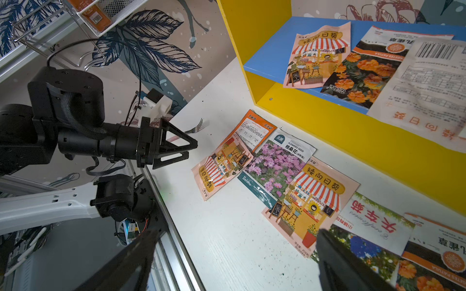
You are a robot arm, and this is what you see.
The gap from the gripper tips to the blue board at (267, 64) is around 37.7 cm.
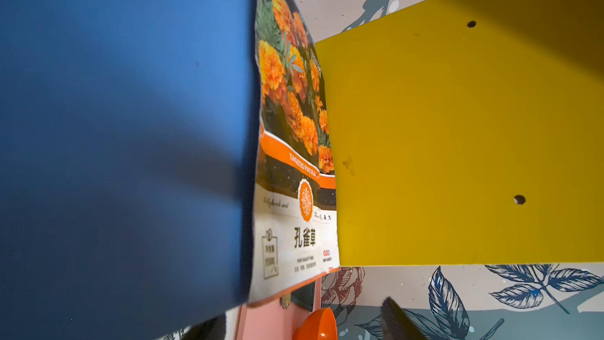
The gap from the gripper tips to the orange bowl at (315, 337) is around 31.4 cm.
